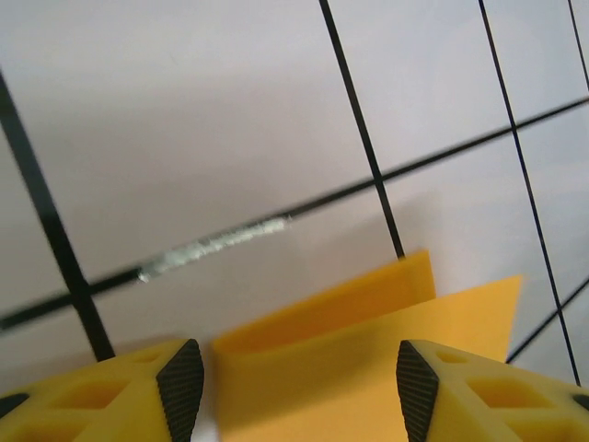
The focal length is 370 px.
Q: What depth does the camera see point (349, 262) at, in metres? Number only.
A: 0.12
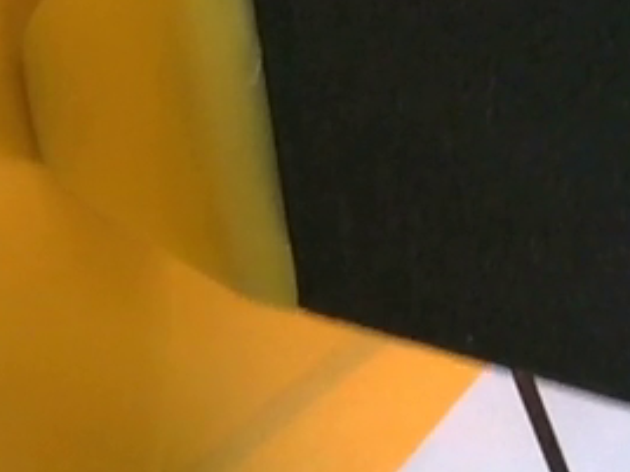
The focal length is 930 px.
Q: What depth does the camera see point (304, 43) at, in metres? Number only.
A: 0.06
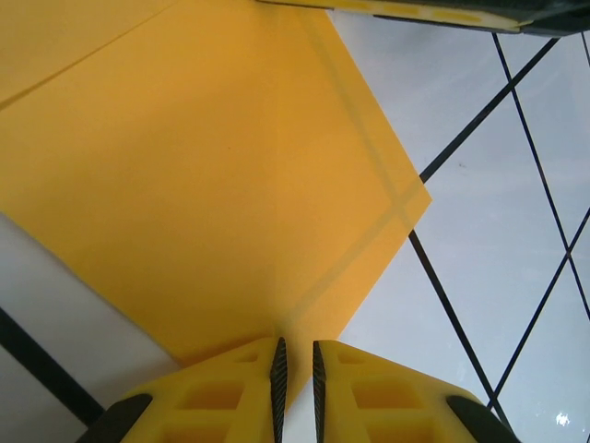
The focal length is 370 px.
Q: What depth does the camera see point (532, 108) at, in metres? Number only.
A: 0.18
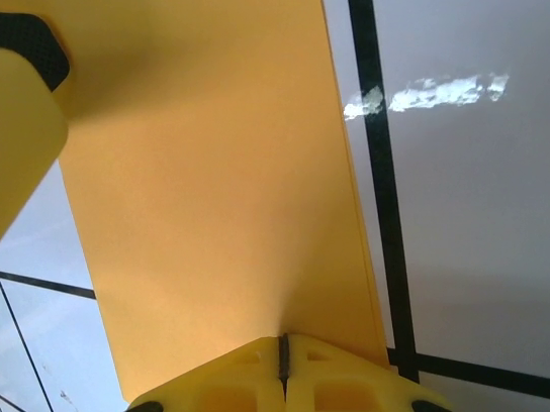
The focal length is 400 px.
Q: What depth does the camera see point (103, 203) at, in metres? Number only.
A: 0.12
